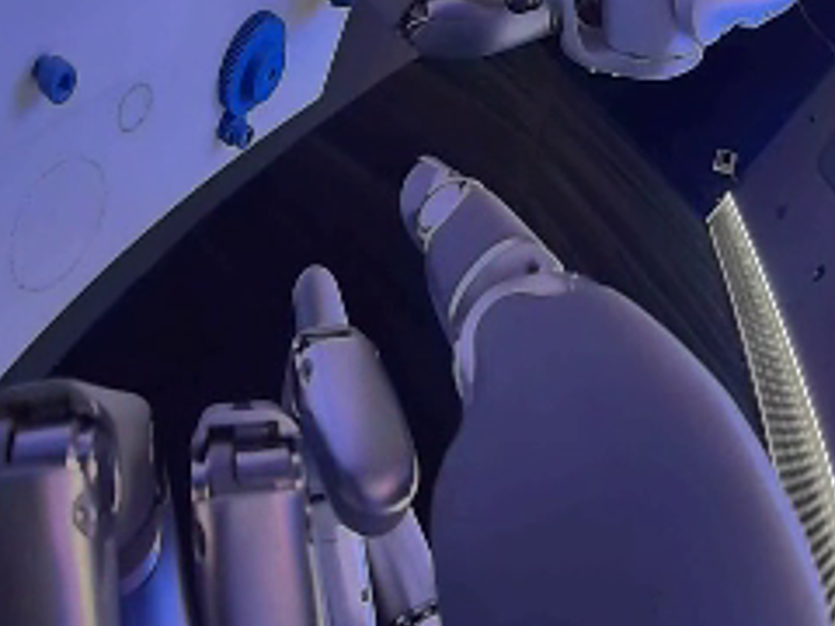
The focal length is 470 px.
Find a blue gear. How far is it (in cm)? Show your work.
Pixel: (252, 64)
Edge pixels: (220, 141), (275, 14)
Size in the image = sqrt((275 - 220)**2 + (141 - 14)**2) = 138 px
Actual size ~ 7.8 cm
Depth = focal length * actual size / size in the image = 470 * 7.8 / 138 = 26.6 cm
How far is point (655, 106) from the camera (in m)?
2.566
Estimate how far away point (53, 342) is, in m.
0.221
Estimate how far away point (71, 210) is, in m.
0.184
